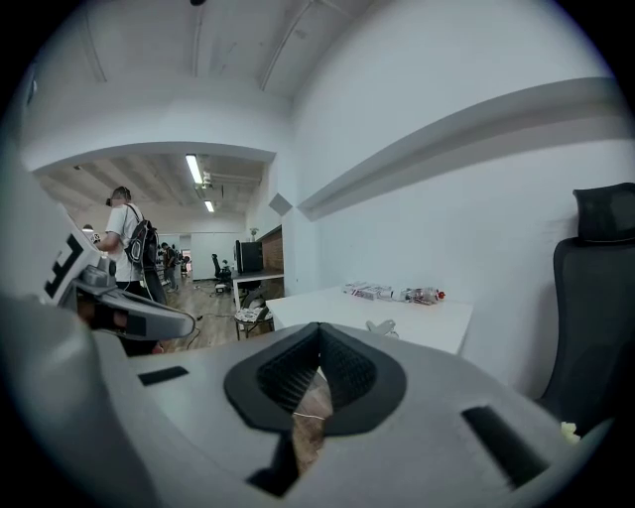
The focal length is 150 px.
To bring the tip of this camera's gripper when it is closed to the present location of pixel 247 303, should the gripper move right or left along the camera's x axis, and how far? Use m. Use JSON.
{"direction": "left", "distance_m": 0.818}

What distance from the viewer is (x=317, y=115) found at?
3.427 ft

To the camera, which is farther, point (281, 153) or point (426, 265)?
point (281, 153)

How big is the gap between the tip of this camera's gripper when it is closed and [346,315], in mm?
521

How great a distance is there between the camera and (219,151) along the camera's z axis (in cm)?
127.0

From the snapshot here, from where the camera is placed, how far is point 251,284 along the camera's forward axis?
3.02 meters

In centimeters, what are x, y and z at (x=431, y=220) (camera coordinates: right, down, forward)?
(51.7, -13.5, 58.3)

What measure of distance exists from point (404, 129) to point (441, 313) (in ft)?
2.51

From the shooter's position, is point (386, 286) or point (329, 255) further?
point (329, 255)

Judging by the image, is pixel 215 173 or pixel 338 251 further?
pixel 215 173

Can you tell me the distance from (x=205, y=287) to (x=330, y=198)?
18.054 ft

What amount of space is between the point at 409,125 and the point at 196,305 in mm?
4246

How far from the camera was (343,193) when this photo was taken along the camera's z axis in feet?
3.58

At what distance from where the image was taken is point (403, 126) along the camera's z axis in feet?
1.59

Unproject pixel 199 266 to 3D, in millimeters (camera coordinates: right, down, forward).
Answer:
(-4530, 625, 4822)

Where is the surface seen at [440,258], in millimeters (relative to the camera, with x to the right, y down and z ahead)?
(543, 37, 557)

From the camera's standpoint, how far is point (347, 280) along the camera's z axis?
1100 mm

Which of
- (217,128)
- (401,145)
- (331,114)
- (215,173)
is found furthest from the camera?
(215,173)

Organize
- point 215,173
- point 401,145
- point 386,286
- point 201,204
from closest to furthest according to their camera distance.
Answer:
point 401,145, point 386,286, point 215,173, point 201,204

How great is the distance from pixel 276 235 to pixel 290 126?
1.84m

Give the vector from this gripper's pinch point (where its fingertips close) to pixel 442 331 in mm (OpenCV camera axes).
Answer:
(375, 191, 229)

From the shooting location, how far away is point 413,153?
0.60m

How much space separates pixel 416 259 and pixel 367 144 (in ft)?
2.11

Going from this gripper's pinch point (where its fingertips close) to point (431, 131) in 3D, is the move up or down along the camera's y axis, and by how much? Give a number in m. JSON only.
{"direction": "up", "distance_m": 0.542}

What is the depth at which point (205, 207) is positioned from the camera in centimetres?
492.4

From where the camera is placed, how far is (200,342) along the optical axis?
1.37 m

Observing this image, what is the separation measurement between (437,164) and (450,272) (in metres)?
0.49
